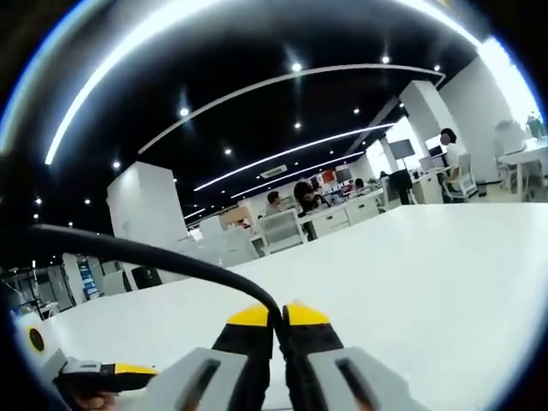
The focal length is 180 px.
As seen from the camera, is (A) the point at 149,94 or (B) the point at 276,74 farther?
(B) the point at 276,74

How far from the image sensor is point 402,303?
0.498 ft

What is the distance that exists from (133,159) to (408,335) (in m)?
3.696

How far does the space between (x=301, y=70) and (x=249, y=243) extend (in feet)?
7.640

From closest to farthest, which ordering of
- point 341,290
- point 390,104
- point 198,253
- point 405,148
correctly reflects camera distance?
point 341,290, point 198,253, point 405,148, point 390,104

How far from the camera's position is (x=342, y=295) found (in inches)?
9.15

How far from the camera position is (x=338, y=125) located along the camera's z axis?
4.313m

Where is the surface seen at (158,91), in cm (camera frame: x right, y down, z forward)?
(-155.3, -165.7, 156.4)

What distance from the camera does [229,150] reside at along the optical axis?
156.91 inches

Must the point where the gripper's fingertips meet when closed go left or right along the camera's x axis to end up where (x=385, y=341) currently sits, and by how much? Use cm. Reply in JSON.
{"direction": "right", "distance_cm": 8.8}

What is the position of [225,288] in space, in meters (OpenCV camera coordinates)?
(-0.140, 0.198, 0.457)

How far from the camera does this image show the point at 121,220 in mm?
2159

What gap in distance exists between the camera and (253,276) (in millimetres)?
491

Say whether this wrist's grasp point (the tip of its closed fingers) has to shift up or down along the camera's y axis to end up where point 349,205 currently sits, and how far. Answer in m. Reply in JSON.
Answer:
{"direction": "up", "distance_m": 0.188}

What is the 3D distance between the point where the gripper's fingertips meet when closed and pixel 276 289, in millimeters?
236

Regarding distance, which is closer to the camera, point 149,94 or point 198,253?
point 198,253

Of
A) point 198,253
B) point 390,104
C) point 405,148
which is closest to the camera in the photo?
point 198,253

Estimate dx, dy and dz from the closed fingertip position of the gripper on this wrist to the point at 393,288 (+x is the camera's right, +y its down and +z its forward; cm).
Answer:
(14.3, 3.9, 6.2)

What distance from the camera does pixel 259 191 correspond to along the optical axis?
16.868ft

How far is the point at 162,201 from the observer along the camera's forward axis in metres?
2.592

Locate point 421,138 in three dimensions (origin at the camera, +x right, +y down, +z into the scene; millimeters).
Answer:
(3005, -1631, 2587)

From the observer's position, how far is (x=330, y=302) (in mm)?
227

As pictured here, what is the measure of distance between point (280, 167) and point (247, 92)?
261.4 centimetres

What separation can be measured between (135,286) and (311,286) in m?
3.193

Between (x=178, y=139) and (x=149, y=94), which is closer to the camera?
(x=149, y=94)

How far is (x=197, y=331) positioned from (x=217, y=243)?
0.734 m

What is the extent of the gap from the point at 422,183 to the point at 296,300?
249.6 centimetres
